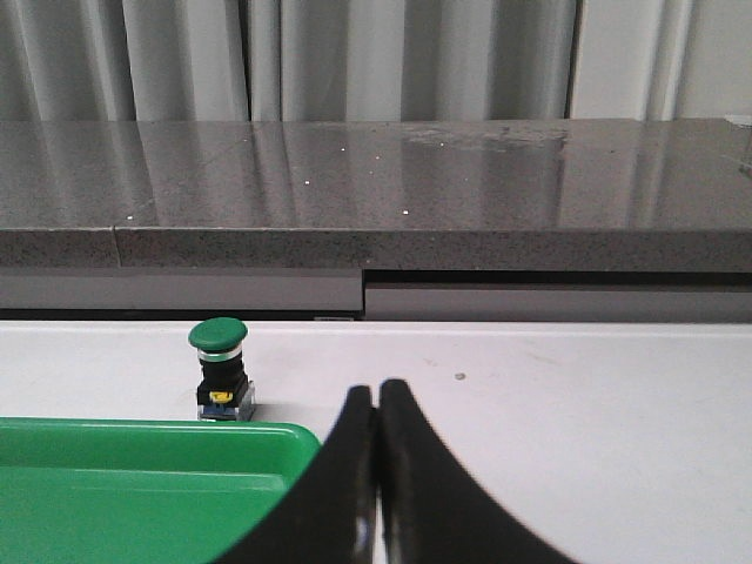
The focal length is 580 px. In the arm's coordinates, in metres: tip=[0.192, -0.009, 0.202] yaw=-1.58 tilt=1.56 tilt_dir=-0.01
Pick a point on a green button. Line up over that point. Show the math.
Green button: at (217, 334)
Going straight down, the gripper lands: below the picture
Gap right in the picture ≈ -0.111 m
Gap up in the picture ≈ 0.250 m
Picture right, in the arm's axes = (cos(yaw), sin(yaw)) = (cos(-1.58), sin(-1.58)) = (-0.009, -1.000)
Picture up, in the arm's axes = (-sin(yaw), cos(yaw)) = (1.000, -0.009)
Move = gap right × picture right + gap up × picture up = -0.111 × (-0.009, -1.000) + 0.250 × (1.000, -0.009) = (0.251, 0.109) m
New position = tip + move = (0.192, -0.009) + (0.251, 0.109) = (0.443, 0.100) m
Distance to move = √(0.251² + 0.109²) = 0.274 m
Lined up to begin with (within 0.02 m)? 0.274 ≥ 0.02, so no
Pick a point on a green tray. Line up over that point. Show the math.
Green tray: at (95, 490)
Going straight down, the gripper lands: below the picture
Gap right in the picture ≈ -0.180 m
Gap up in the picture ≈ 0.189 m
Picture right, in the arm's axes = (cos(yaw), sin(yaw)) = (cos(-1.58), sin(-1.58)) = (-0.009, -1.000)
Picture up, in the arm's axes = (-sin(yaw), cos(yaw)) = (1.000, -0.009)
Move = gap right × picture right + gap up × picture up = -0.180 × (-0.009, -1.000) + 0.189 × (1.000, -0.009) = (0.191, 0.178) m
New position = tip + move = (0.192, -0.009) + (0.191, 0.178) = (0.383, 0.169) m
Distance to move = √(0.191² + 0.178²) = 0.261 m
Lined up to begin with (within 0.02 m)? 0.261 ≥ 0.02, so no
